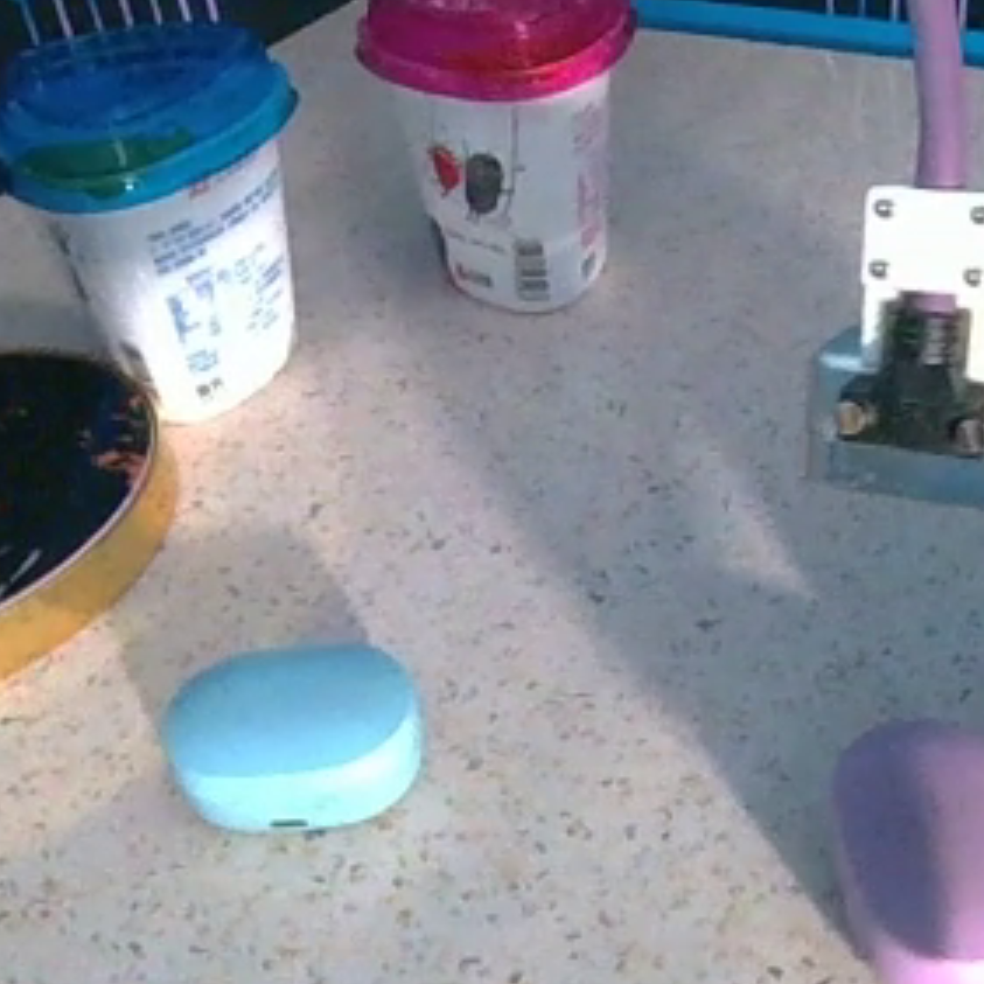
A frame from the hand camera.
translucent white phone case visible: 0
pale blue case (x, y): 288,740
